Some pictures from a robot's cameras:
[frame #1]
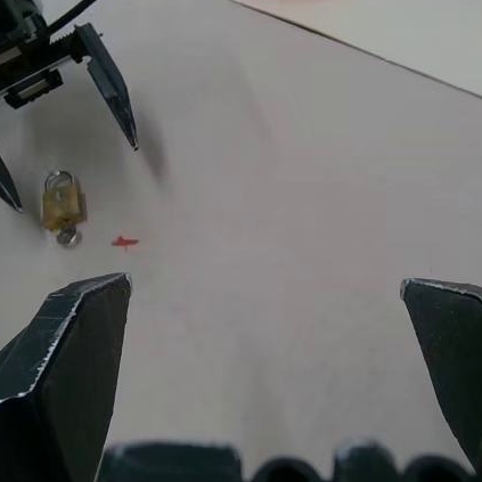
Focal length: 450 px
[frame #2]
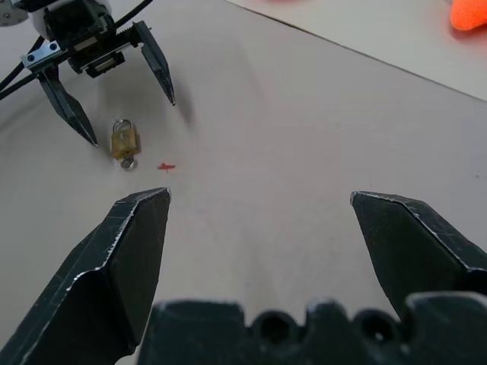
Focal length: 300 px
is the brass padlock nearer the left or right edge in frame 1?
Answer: left
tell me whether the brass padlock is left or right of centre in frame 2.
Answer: left
